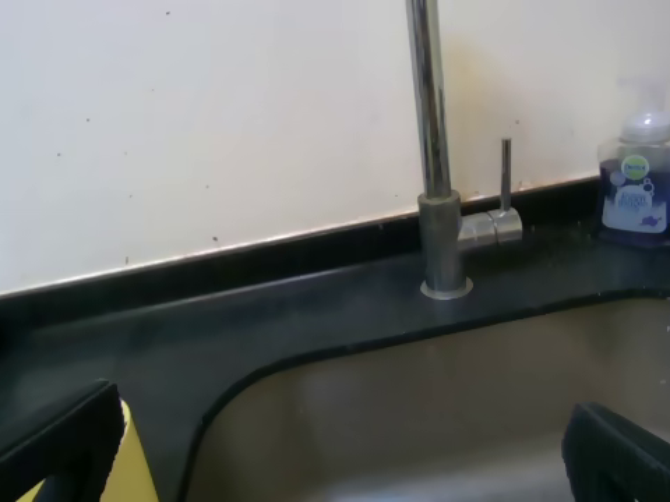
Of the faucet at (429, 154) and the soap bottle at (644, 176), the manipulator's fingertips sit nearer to the faucet.
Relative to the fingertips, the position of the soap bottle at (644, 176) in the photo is higher.
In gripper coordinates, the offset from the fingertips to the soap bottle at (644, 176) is 27.1 cm right, 5.8 cm down and 33.9 cm forward.
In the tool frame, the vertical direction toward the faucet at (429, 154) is down.
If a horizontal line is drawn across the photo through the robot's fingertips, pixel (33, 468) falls below it.
